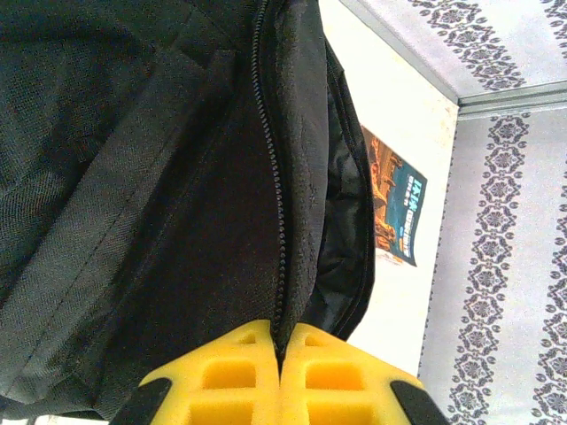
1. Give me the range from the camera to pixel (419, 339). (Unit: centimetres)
66.4 centimetres
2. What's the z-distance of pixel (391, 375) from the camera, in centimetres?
6.5 centimetres
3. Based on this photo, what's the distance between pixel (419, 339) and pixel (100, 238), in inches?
25.2 inches
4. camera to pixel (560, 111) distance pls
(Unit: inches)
25.0 inches
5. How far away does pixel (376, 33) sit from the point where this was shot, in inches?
19.9 inches
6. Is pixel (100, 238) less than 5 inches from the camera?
nope
